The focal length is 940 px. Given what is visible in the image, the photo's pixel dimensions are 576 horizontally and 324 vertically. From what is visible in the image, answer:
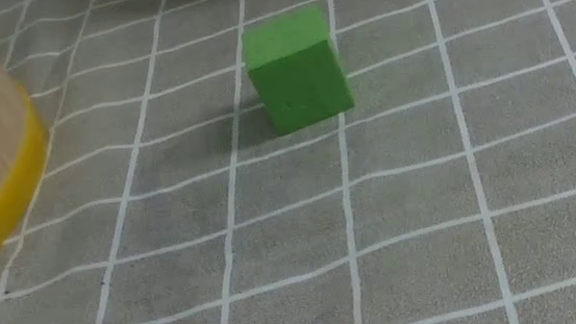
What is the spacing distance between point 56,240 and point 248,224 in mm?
91

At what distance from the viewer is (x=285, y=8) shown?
1.655 ft

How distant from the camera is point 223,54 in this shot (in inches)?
19.28

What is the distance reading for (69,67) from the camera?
54.3cm

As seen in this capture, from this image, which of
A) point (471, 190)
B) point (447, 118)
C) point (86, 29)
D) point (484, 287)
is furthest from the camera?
point (86, 29)

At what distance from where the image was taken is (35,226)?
1.404 ft

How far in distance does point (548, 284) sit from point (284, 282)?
97 millimetres

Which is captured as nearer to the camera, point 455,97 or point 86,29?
point 455,97

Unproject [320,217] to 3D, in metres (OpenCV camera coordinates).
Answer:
(0.012, 0.021, 0.357)

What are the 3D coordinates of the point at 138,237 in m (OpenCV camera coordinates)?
(-0.060, 0.031, 0.393)

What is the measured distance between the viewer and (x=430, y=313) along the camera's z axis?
0.977ft

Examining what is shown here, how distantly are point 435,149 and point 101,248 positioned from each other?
142 mm

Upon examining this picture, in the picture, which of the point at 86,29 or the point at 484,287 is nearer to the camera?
the point at 484,287

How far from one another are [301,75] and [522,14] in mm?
104

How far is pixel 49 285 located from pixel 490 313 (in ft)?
0.609

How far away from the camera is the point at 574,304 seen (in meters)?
0.278

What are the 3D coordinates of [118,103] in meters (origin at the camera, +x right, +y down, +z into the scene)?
(-0.084, -0.029, 0.489)

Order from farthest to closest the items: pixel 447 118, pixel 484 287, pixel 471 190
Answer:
pixel 447 118
pixel 471 190
pixel 484 287

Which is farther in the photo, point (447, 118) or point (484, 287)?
point (447, 118)

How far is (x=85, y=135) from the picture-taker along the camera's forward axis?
47.5cm

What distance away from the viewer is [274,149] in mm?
405

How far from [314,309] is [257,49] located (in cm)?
12.8

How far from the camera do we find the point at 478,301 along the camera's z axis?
29.4cm
